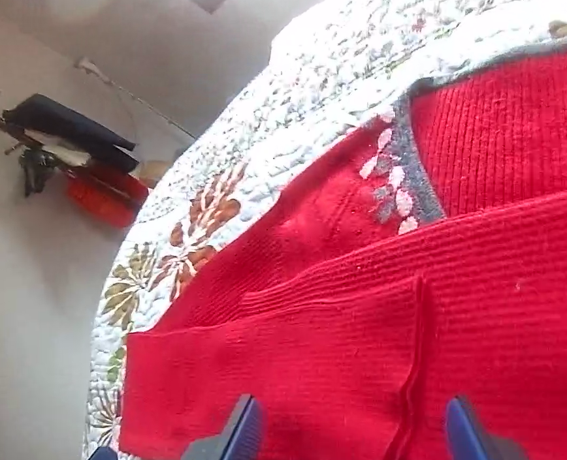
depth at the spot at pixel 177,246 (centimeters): 43.6
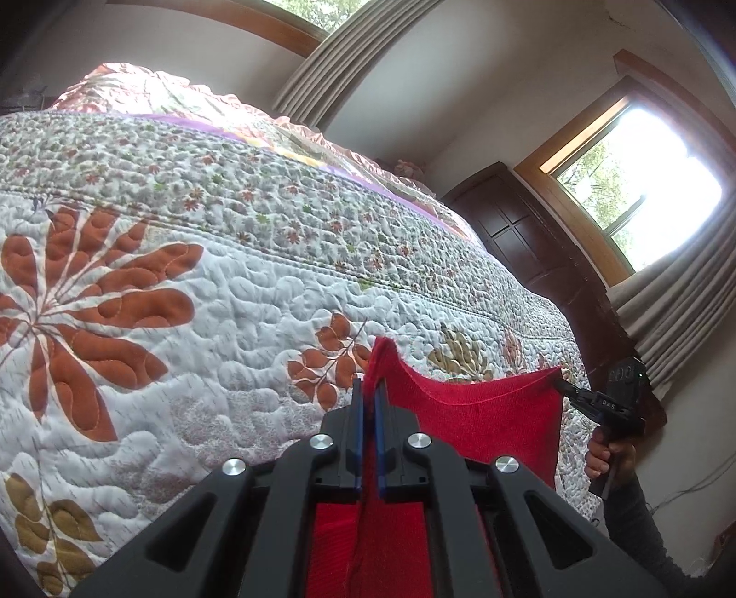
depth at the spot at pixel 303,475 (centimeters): 6.5
